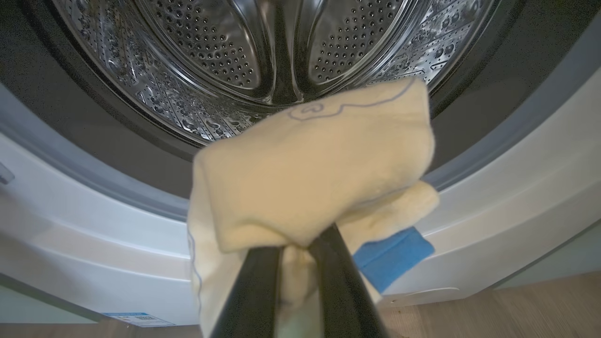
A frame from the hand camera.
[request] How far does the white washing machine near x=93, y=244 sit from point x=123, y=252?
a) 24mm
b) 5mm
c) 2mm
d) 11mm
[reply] a
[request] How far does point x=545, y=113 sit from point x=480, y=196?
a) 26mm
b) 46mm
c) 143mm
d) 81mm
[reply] d
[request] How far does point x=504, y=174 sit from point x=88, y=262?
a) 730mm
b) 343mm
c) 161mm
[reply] b
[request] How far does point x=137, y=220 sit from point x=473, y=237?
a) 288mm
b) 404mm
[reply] a
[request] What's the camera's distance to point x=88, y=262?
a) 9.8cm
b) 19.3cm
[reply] b
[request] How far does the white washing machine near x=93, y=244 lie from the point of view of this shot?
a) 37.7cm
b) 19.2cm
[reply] b
